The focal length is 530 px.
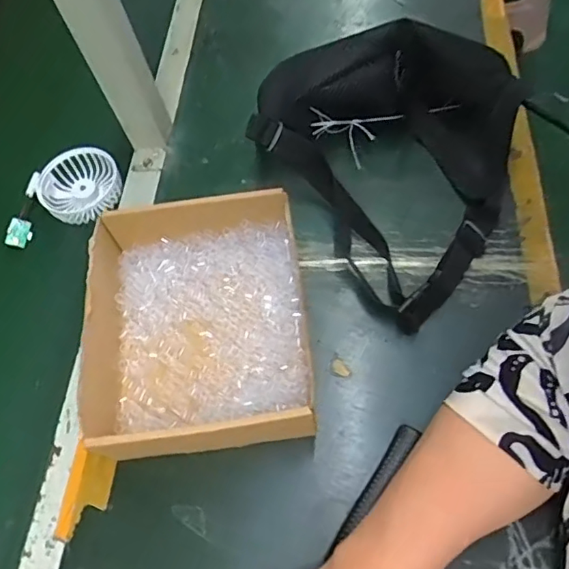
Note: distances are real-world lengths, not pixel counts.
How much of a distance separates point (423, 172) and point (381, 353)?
20.4cm

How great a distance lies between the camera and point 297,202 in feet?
1.783

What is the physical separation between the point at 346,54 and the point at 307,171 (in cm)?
12.3

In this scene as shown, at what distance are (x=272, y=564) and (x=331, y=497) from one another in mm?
65

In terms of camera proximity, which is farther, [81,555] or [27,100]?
[27,100]

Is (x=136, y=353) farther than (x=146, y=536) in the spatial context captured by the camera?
Yes

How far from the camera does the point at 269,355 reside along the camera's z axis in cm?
45.6

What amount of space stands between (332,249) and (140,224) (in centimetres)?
18.4

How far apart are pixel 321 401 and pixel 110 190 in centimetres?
33.7

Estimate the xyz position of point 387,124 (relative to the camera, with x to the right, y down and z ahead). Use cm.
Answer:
(10.8, -16.7, 55.6)

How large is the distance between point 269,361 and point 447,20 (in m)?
0.620

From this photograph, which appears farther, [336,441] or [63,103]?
[63,103]

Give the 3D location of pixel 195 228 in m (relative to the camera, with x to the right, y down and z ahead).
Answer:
(-0.084, -0.053, 0.503)

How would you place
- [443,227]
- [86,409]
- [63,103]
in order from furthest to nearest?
[63,103] → [443,227] → [86,409]

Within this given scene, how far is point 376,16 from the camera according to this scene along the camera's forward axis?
2.289 feet

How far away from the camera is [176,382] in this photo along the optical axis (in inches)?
18.29

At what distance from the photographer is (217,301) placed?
49.2cm

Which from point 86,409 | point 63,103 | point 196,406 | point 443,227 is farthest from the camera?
point 63,103

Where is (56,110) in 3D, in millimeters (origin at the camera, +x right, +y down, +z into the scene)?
(-245, -187, 573)

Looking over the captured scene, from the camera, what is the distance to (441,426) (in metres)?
0.381

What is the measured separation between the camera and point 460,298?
0.485 meters

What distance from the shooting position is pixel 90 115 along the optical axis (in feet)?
1.881

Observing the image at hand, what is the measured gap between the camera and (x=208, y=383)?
45.6 cm
